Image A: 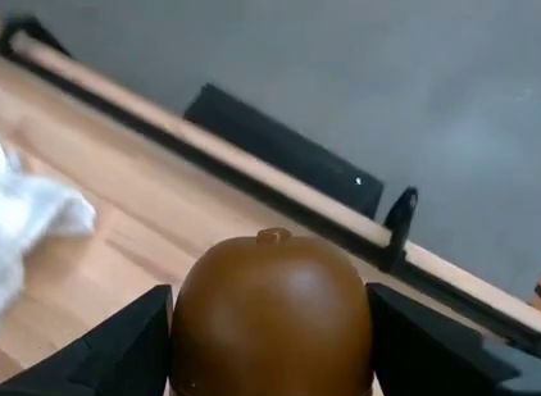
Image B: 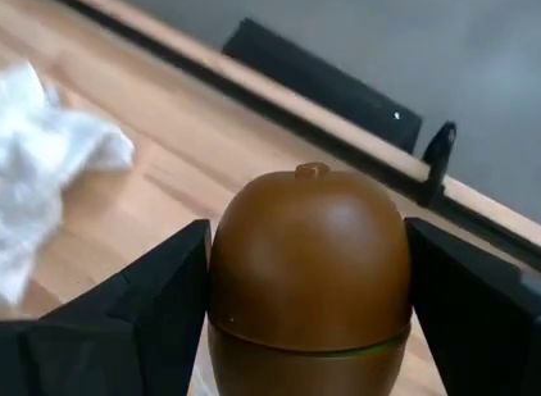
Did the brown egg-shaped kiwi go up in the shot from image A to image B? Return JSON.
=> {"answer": "yes"}
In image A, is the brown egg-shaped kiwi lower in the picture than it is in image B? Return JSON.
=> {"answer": "yes"}
